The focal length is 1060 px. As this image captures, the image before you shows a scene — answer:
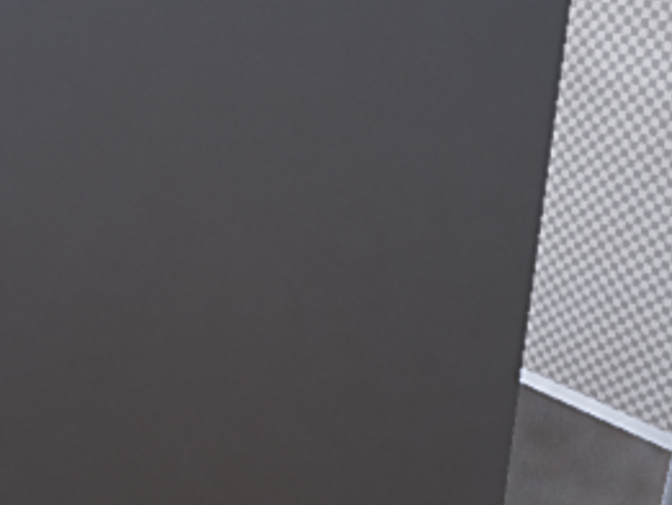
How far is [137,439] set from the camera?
0.269 meters

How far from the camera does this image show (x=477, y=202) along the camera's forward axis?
27.8 centimetres

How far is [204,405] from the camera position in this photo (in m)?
0.272

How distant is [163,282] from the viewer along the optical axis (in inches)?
10.11

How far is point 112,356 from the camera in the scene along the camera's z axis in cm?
25.9

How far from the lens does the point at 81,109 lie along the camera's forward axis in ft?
0.775
